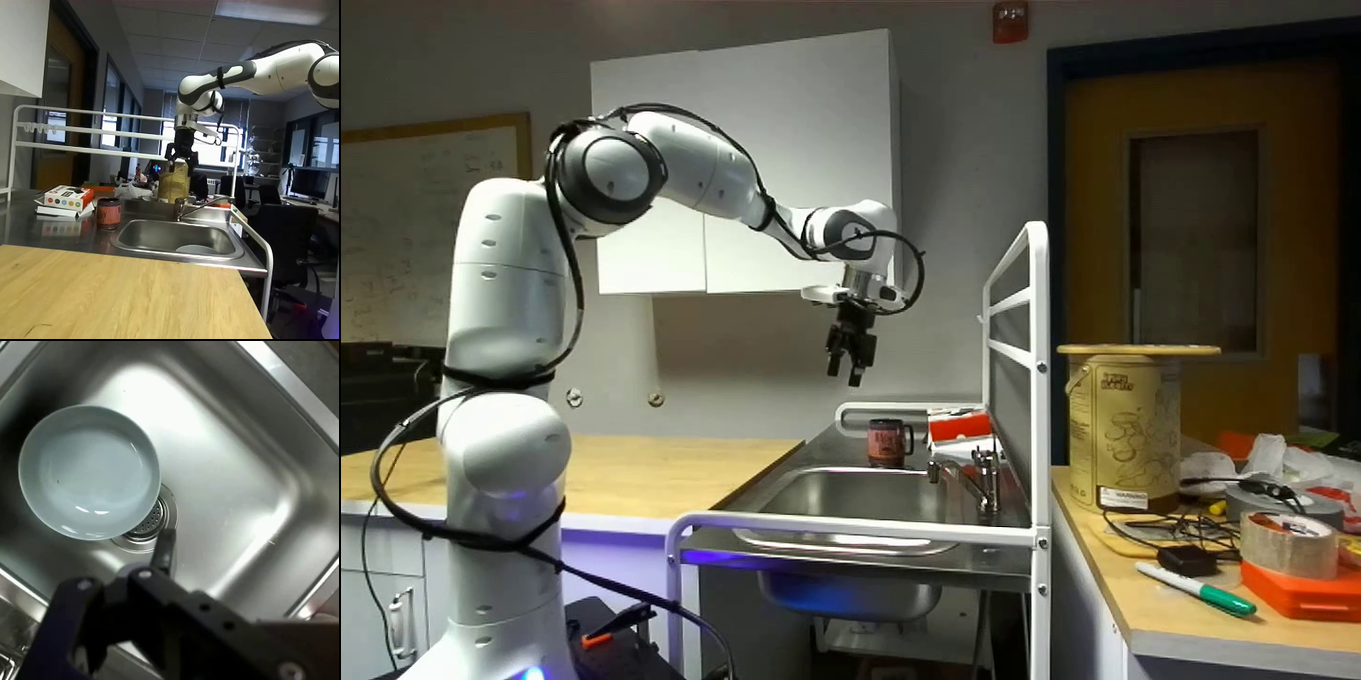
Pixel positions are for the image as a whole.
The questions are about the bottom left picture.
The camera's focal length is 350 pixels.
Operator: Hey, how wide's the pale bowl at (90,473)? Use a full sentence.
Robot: The physical width of the pale bowl at (90,473) comes out to 18.2 cm.
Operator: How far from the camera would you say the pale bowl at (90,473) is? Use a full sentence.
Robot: The picture puts the pale bowl at (90,473) at a depth of 51.7 cm.
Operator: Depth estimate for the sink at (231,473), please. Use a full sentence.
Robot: The z-distance from the camera to the sink at (231,473) is 55.1 cm.
